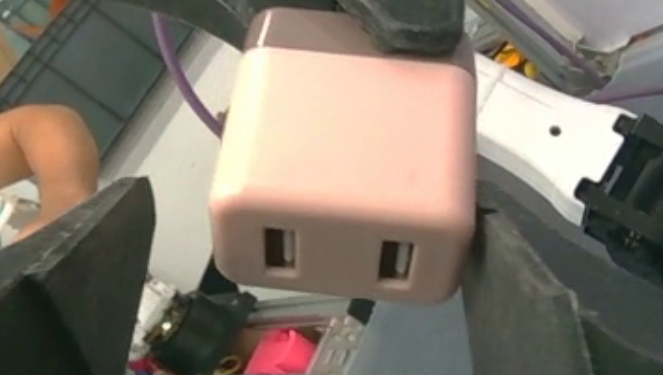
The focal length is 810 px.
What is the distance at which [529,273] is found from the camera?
3.93 inches

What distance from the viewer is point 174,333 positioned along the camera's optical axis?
1065 mm

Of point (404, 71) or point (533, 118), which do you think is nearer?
point (404, 71)

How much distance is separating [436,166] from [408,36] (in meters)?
0.024

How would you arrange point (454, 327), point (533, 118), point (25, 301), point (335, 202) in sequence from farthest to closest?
point (454, 327) → point (533, 118) → point (335, 202) → point (25, 301)

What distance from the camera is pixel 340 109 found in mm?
128

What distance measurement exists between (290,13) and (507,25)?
71.9 centimetres

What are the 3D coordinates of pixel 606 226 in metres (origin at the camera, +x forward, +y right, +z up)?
(0.468, 0.158, -0.022)

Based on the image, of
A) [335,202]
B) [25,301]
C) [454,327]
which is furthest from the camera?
[454,327]

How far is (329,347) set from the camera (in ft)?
3.093

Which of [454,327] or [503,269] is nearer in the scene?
[503,269]

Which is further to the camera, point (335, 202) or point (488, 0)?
point (488, 0)

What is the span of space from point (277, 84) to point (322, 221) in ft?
0.081

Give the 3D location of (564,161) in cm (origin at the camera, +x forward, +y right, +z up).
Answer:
(47.0, 13.6, 1.6)

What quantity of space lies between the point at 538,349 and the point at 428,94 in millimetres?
49

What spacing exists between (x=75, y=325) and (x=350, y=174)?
0.145ft

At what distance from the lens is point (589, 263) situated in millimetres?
99

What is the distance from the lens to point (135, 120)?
2526 mm

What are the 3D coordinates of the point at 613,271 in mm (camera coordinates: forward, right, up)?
(99, 34, -10)

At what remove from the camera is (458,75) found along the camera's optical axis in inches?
5.25

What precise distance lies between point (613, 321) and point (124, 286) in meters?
0.087

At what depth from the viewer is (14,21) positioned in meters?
2.459

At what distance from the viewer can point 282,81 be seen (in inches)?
5.13
